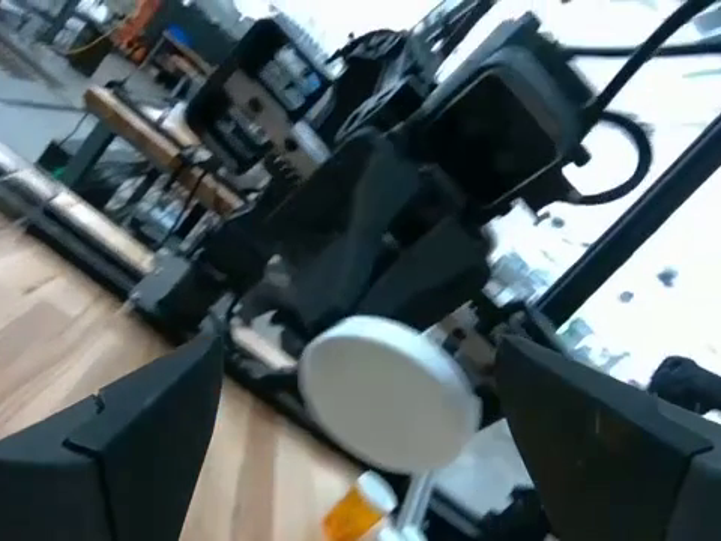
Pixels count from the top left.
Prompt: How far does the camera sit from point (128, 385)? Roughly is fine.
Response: 76 millimeters.

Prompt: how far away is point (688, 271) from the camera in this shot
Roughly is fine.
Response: 3590 millimeters.

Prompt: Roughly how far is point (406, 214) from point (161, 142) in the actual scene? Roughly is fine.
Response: 1504 millimeters.

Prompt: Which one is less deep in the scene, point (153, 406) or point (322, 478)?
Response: Point (153, 406).

